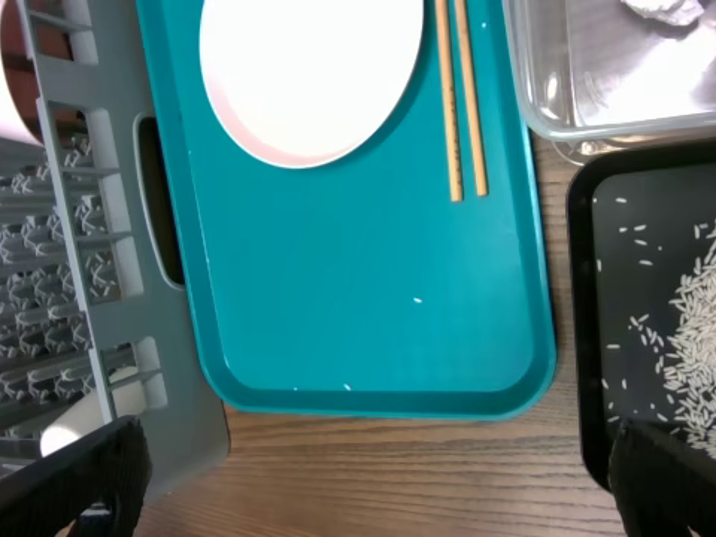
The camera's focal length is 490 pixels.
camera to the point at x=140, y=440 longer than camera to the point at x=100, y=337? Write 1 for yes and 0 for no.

0

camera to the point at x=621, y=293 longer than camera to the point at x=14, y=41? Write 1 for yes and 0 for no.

0

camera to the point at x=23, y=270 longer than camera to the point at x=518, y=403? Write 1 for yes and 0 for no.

1

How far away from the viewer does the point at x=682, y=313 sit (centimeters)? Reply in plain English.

From the lens, the point at x=682, y=313 is about 26.0 cm away.

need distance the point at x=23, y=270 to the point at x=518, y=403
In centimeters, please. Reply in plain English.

Straight-line distance, the point at x=23, y=270 to the point at x=518, y=403: 54.8 cm.

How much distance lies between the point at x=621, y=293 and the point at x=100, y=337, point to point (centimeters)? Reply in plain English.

The point at x=100, y=337 lies at a distance from the point at x=621, y=293 of about 36.2 cm.

